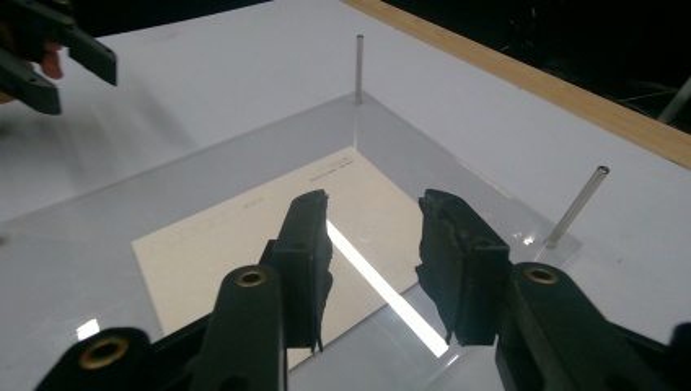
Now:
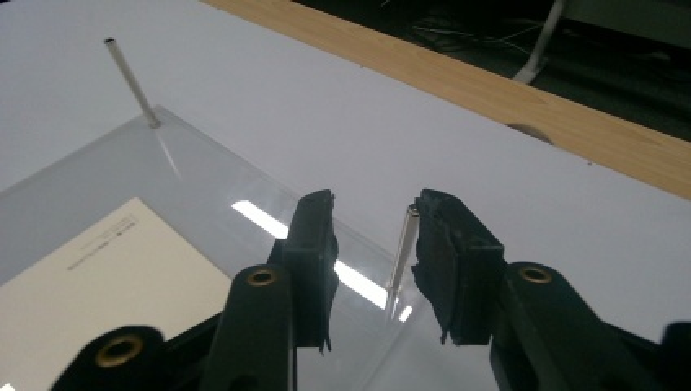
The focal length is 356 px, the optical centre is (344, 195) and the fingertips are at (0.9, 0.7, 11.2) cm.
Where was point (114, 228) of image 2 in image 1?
[338, 162]
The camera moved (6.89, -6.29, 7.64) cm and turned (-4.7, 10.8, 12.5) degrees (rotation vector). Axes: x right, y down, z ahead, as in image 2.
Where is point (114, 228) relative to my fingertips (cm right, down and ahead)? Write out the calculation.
Match in image 1: (338, 162)
Lens distortion: small
Corrected for the turn = (338, 162) rotated by (4.7, -10.8, -12.5) degrees = (259, 141)
Shift in x = 259 - 114 = 145 px
Pixels from centre = 259 - 344 = -85 px
Depth = (focal length * move right - pixels from centre * move ahead) / shift = (356 * 6.89 - (-85) * 7.64) / 145 = (2452.84 - (-649.4)) / 145 = 3102.24 / 145 = 21.4 cm
Right of the camera: about -14.0 cm
Down from the camera: about 2.0 cm
From the fingertips = (right, down, depth) - fingertips = (-14.0, 2.0, 21.4) - (0.9, 0.7, 11.2) = (-14.9, 1.3, 10.2) cm
Would the fingertips close on that exact spot? no
